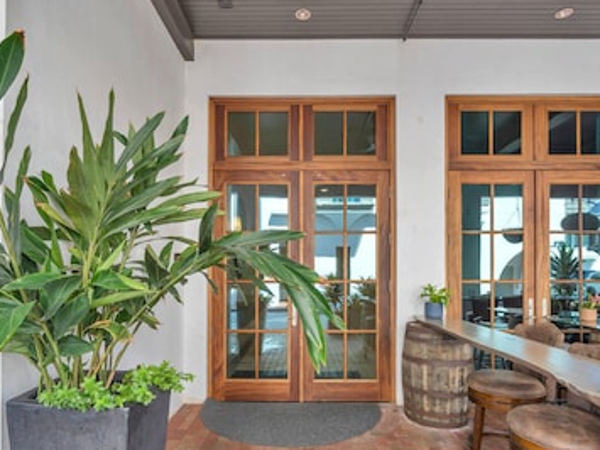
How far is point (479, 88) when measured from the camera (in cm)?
393

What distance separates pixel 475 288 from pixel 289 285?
3.16 m

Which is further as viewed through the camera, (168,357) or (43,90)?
(168,357)

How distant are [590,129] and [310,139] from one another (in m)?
2.75

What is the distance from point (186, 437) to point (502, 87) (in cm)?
416

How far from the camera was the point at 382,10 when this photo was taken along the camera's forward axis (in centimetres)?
360

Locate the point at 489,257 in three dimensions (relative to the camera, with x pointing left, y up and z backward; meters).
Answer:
(-1.86, -0.34, -3.84)

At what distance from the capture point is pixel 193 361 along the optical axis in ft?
12.4

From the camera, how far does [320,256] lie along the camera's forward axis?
3.91 meters

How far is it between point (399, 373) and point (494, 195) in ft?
6.39

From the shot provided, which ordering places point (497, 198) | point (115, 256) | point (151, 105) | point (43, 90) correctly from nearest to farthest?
point (115, 256), point (43, 90), point (151, 105), point (497, 198)

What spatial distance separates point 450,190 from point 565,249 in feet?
4.11

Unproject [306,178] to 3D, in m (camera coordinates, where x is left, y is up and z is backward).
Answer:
(-0.08, 0.42, -3.97)

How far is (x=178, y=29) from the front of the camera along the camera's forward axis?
147 inches

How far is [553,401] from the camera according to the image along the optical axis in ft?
7.28

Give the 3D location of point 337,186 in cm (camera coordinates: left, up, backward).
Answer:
(-38, 34, -397)

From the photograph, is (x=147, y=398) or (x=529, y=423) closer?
(x=147, y=398)

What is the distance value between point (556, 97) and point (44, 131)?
4.22 m

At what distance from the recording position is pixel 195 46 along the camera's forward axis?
4098 millimetres

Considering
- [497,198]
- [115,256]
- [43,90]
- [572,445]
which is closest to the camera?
[115,256]

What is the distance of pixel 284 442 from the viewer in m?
2.81

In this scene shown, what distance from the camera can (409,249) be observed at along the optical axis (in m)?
3.76

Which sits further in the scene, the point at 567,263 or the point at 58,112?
the point at 567,263
